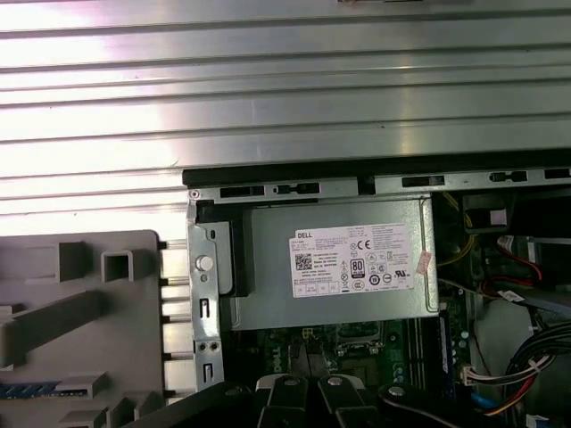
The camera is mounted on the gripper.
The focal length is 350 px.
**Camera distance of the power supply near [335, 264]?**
Estimated at 224 millimeters.

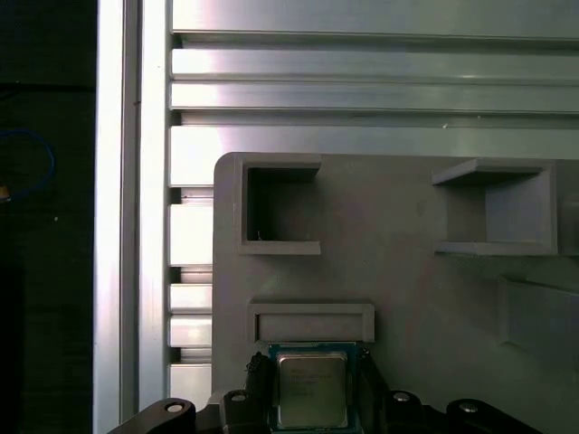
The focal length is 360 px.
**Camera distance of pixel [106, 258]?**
Estimated at 178 millimeters.

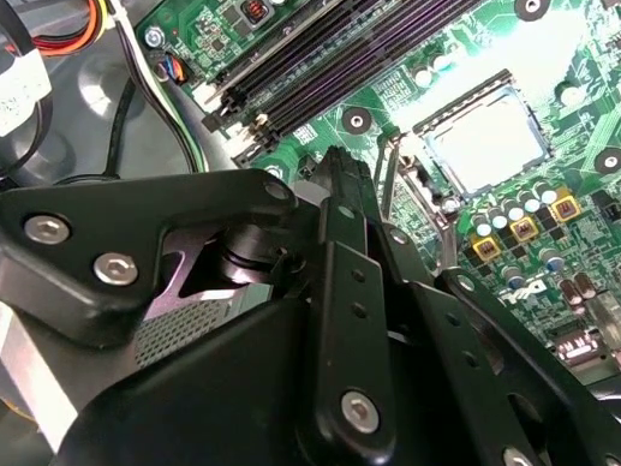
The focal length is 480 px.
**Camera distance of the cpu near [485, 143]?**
Estimated at 188 millimeters.

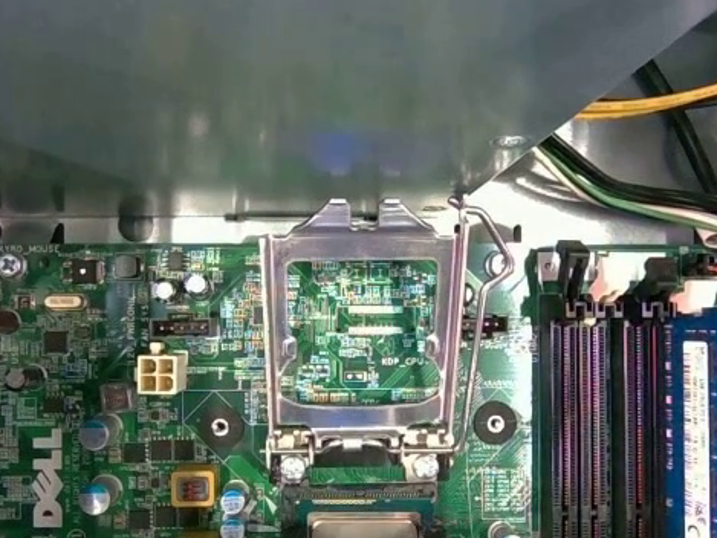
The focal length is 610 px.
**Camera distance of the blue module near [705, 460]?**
Estimated at 146 millimeters.

